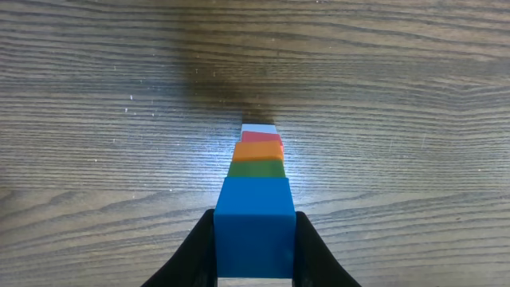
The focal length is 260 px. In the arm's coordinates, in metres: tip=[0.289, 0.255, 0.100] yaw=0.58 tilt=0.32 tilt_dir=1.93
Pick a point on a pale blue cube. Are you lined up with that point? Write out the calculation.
Pale blue cube: pixel (258, 127)
Spot straight below the gripper: (256, 223)
Gap right in the image: about 0.002 m
Gap up in the image: about 0.014 m
Image right, in the arm's axes = (cos(yaw), sin(yaw)) = (cos(0.58), sin(0.58)) = (0.836, 0.548)
Image up, in the arm's axes = (-sin(yaw), cos(yaw)) = (-0.548, 0.836)
Move = gap right * image right + gap up * image up = 0.002 * (0.836, 0.548) + 0.014 * (-0.548, 0.836) = (-0.006, 0.013) m
New position = tip + move = (0.289, 0.255) + (-0.006, 0.013) = (0.283, 0.268) m
Length of the move = sqrt((-0.006)^2 + 0.013^2) = 0.014 m
Lined up (within 0.02 m)? 0.014 < 0.02, so yes
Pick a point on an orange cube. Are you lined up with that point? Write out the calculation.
Orange cube: pixel (257, 150)
Spot straight below the gripper: (256, 223)
Gap right in the image: about 0.002 m
Gap up in the image: about 0.013 m
Image right, in the arm's axes = (cos(yaw), sin(yaw)) = (cos(0.58), sin(0.58)) = (0.836, 0.548)
Image up, in the arm's axes = (-sin(yaw), cos(yaw)) = (-0.548, 0.836)
Move = gap right * image right + gap up * image up = 0.002 * (0.836, 0.548) + 0.013 * (-0.548, 0.836) = (-0.005, 0.012) m
New position = tip + move = (0.289, 0.255) + (-0.005, 0.012) = (0.284, 0.267) m
Length of the move = sqrt((-0.005)^2 + 0.012^2) = 0.013 m
Lined up (within 0.02 m)? 0.013 < 0.02, so yes
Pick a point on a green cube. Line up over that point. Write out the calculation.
Green cube: pixel (256, 168)
Spot straight below the gripper: (256, 223)
Gap right in the image: about 0.000 m
Gap up in the image: about 0.012 m
Image right, in the arm's axes = (cos(yaw), sin(yaw)) = (cos(0.58), sin(0.58)) = (0.836, 0.548)
Image up, in the arm's axes = (-sin(yaw), cos(yaw)) = (-0.548, 0.836)
Move = gap right * image right + gap up * image up = 0.000 * (0.836, 0.548) + 0.012 * (-0.548, 0.836) = (-0.007, 0.010) m
New position = tip + move = (0.289, 0.255) + (-0.007, 0.010) = (0.282, 0.265) m
Length of the move = sqrt((-0.007)^2 + 0.010^2) = 0.012 m
Lined up already (within 0.02 m)? 0.012 < 0.02, so yes
